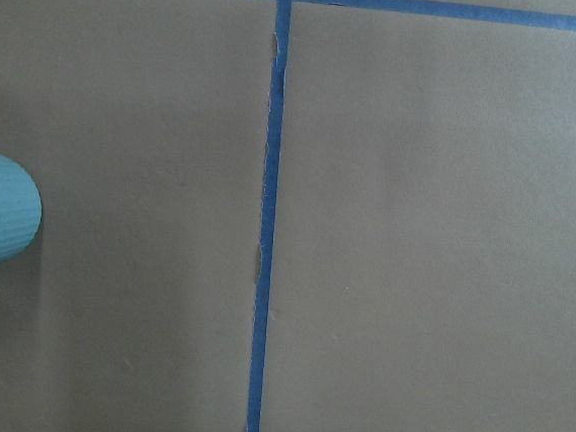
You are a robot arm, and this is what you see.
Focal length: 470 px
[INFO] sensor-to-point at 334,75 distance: 33 cm.
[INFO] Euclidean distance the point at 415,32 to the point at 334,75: 7 cm.
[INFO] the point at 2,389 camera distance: 34 cm.
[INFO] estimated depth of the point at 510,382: 36 cm.
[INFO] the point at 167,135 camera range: 33 cm.
